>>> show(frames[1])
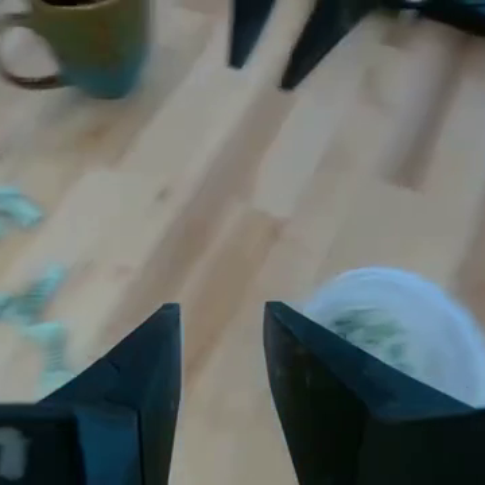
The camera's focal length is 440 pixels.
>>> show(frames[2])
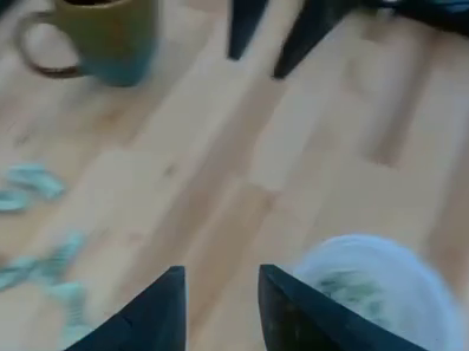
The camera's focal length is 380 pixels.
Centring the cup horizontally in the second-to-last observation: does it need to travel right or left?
right
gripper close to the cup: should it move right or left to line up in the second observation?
left
